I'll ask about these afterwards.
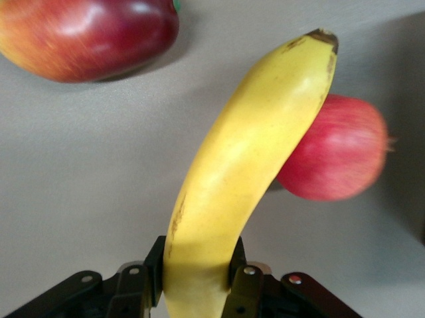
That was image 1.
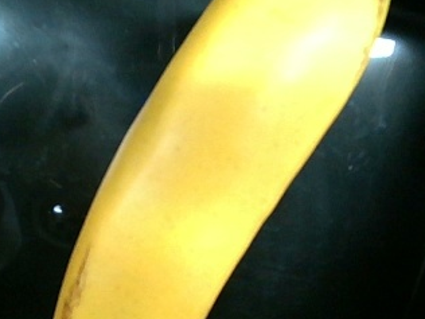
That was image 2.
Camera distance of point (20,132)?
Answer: About 20.1 centimeters.
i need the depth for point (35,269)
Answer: About 20.8 centimeters.
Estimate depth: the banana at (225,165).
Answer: About 10.9 centimeters.
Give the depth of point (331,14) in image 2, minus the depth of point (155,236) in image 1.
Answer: -14.3 centimeters.
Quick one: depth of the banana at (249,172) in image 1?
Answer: About 10.7 centimeters.
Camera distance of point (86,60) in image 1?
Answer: About 16.1 centimeters.
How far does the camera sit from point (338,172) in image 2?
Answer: About 21.5 centimeters.
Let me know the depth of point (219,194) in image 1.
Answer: About 11.0 centimeters.
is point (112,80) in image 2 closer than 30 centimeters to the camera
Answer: Yes.
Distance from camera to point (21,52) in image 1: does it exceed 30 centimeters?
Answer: No.
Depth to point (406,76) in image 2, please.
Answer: About 21.2 centimeters.
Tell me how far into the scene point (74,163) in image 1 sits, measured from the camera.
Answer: About 22.6 centimeters.
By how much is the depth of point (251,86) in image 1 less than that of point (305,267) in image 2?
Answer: 11.5 centimeters.
